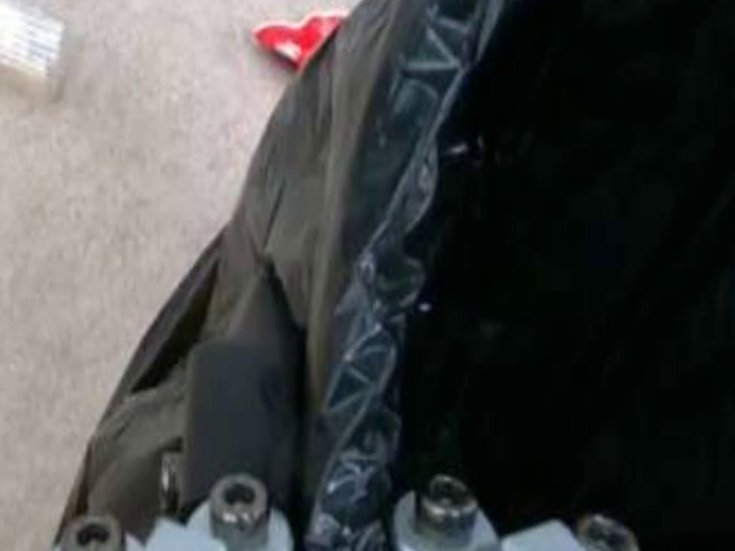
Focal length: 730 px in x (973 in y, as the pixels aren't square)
[request] I'm trying to figure out how much farther back pixel (165, 20) is than pixel (228, 364). Any idea in mm? No need to be exact. Answer in a sentence.
[reply] In this image, pixel (165, 20) is behind pixel (228, 364) by roughly 612 mm.
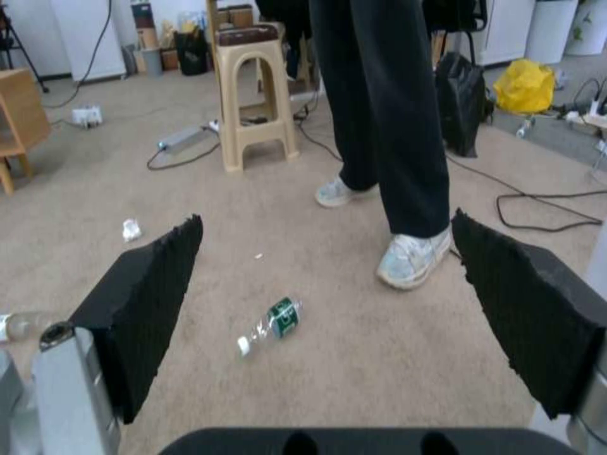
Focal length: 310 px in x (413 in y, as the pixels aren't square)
[request] I'm trying to figure out how much farther back pixel (327, 141) is than pixel (434, 120). Any idea in mm? No need to be exact. Answer in a sentence.
[reply] In this image, pixel (327, 141) is behind pixel (434, 120) by roughly 951 mm.
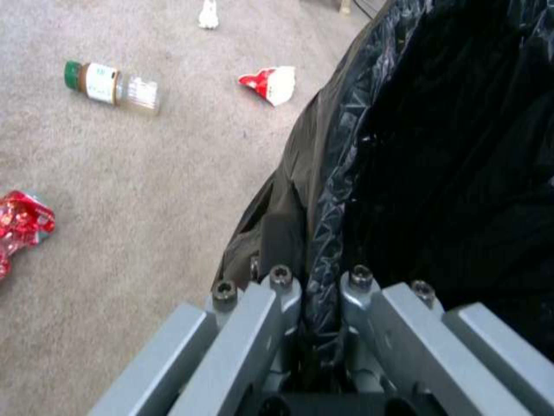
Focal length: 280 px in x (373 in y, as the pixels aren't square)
[request] I'm trying to figure out how much farther back the crushed red can near (19, 223) is than pixel (284, 252). Any idea in mm? No need to be exact. Answer in a sentence.
[reply] In this image, the crushed red can near (19, 223) is behind pixel (284, 252) by roughly 271 mm.
